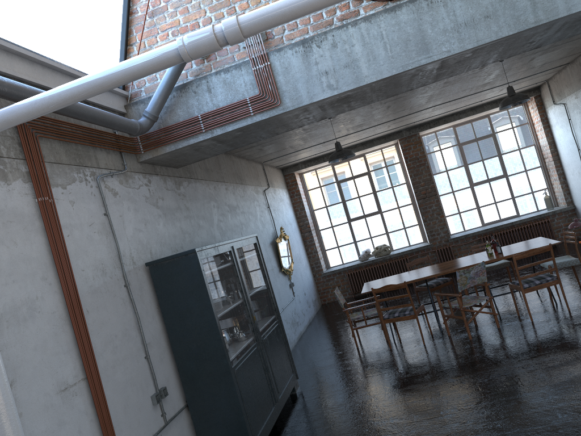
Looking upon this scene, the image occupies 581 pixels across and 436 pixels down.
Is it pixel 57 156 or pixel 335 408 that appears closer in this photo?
pixel 57 156

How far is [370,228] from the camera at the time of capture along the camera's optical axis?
1426 cm

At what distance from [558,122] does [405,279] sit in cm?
663

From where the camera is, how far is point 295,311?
424 inches

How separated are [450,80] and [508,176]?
583 centimetres

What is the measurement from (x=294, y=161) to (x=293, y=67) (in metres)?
7.73

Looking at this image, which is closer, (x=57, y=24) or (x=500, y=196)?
(x=57, y=24)

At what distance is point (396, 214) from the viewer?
46.2ft

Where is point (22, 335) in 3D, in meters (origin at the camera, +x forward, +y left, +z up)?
(3.38, 1.80, -0.79)

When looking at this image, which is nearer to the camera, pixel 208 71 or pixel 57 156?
pixel 57 156

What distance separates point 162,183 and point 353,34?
9.30 ft

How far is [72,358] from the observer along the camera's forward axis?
3770mm

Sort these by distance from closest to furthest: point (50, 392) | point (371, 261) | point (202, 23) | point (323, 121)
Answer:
1. point (50, 392)
2. point (202, 23)
3. point (323, 121)
4. point (371, 261)

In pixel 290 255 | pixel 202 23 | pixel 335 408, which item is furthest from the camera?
pixel 290 255

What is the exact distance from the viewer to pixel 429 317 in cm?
902

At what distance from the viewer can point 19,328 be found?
3.37 metres

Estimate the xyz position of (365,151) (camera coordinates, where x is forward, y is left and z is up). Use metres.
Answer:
(13.92, -2.08, 1.83)

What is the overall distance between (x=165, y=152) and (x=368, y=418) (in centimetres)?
368

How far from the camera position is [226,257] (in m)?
5.92

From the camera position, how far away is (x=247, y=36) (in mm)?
2172

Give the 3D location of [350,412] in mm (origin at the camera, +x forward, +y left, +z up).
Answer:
(5776, -687, -2231)

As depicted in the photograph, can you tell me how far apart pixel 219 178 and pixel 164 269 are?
346cm

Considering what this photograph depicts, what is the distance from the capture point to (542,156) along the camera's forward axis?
13212mm
